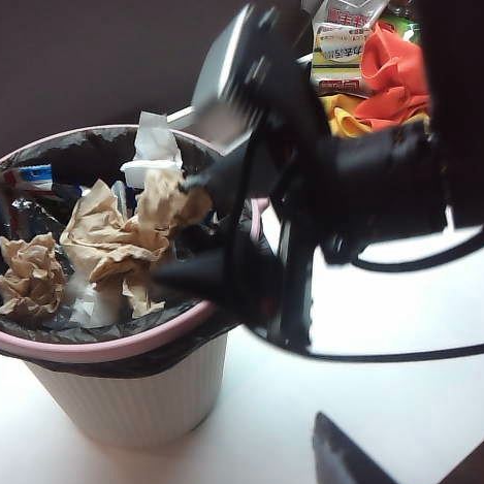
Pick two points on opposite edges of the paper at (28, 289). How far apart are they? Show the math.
Actual size ≈ 5.3 cm
Endpoints: (25, 242), (30, 319)
Size in pixels = sqrt((30 - 25)^2 + (319 - 242)^2) = 77 px
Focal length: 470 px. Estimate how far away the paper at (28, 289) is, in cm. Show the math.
Depth = focal length * actual size / size in pixels = 470 * 5.3 / 77 = 32.4 cm
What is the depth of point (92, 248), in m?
0.335
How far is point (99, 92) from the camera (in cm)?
78.6
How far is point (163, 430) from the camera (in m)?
0.468
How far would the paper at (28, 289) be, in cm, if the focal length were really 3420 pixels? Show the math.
Depth = focal length * actual size / size in pixels = 3420 * 5.3 / 77 = 235.4 cm
